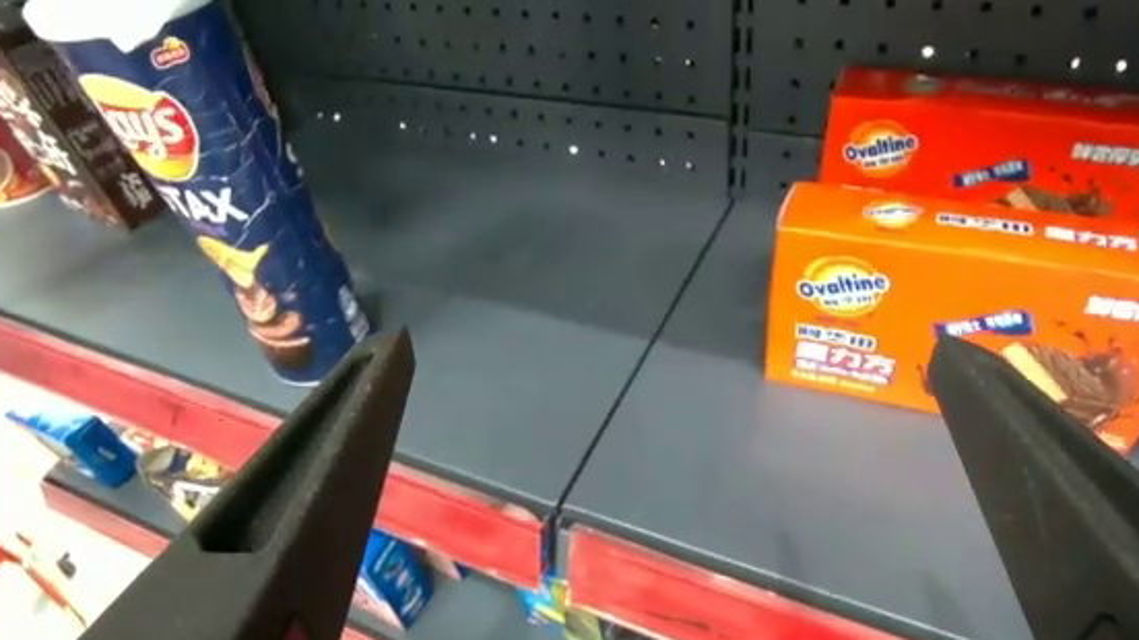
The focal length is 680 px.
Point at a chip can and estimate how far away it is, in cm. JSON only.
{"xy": [230, 209], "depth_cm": 31.2}
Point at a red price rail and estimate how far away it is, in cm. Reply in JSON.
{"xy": [754, 599], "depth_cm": 29.0}
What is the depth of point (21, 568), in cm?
109.3
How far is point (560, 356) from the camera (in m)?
0.395
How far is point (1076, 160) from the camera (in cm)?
36.3
